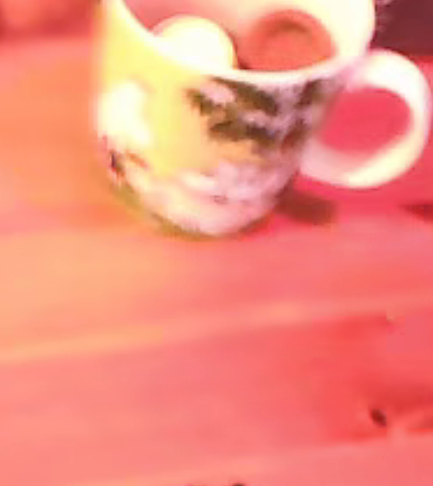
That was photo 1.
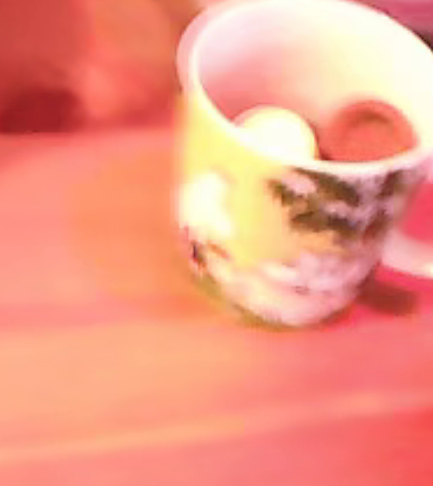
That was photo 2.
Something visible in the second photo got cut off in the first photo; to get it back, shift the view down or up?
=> Up
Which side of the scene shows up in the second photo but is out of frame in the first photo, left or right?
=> Left
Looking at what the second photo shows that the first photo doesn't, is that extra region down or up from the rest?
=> Up
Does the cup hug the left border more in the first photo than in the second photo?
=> Yes
